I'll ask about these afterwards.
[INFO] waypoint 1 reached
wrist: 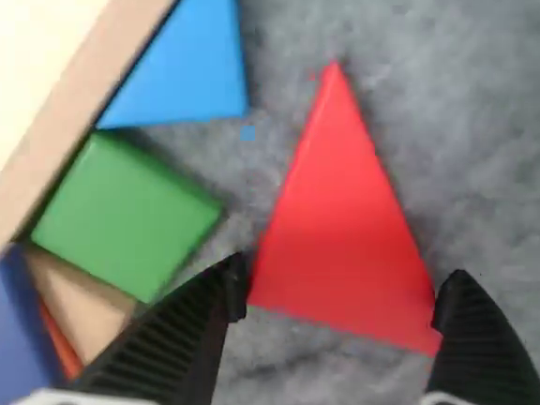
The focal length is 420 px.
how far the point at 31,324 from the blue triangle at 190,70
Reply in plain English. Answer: They're about 0.08 m apart.
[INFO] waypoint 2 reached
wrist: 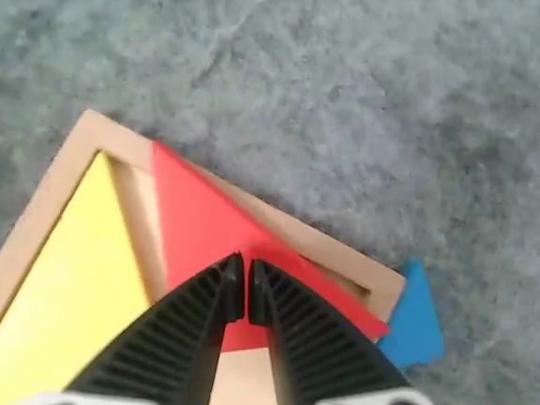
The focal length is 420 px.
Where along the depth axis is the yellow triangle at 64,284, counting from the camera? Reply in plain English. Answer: Maybe 0.14 m.
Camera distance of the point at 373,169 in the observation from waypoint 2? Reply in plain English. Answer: The depth is 0.16 m.
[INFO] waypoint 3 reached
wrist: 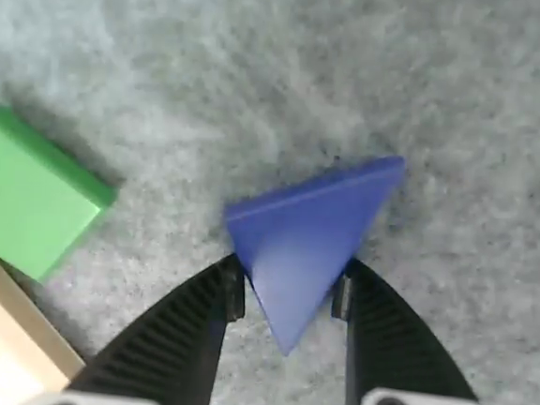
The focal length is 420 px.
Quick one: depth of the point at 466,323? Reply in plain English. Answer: 0.13 m or so.
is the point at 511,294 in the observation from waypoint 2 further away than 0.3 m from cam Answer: No
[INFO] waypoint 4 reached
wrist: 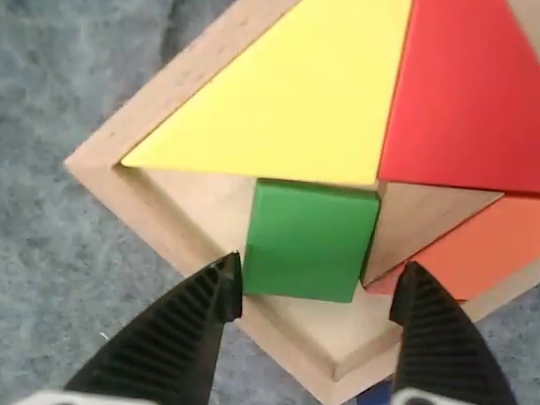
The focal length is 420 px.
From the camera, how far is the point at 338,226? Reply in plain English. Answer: Somewhere near 0.13 m.
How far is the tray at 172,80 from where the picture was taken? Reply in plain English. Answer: Approximately 0.11 m.
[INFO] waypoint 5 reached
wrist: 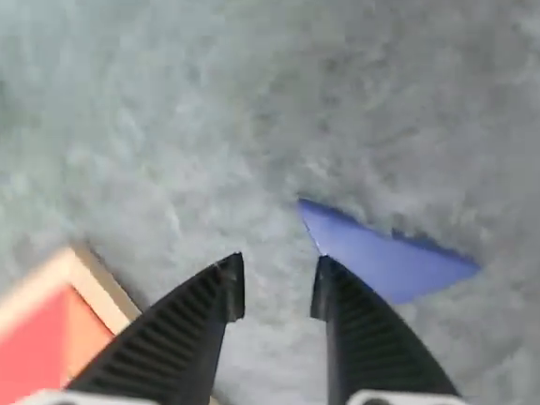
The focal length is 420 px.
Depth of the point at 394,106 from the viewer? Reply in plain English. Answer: 0.14 m.
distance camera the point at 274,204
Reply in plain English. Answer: That's 0.16 m.
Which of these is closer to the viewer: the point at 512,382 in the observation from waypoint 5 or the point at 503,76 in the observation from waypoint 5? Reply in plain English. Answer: Looks like the point at 503,76 in the observation from waypoint 5.
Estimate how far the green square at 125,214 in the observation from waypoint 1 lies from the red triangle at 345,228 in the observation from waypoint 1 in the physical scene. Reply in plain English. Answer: Roughly 0.06 m in a straight line.
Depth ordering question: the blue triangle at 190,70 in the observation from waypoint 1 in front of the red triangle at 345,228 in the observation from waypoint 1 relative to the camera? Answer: Yes
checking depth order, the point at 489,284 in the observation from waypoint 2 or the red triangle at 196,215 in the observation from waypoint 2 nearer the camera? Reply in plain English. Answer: It looks like the red triangle at 196,215 in the observation from waypoint 2 is nearer.
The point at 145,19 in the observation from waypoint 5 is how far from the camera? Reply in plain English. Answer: Close to 0.14 m.
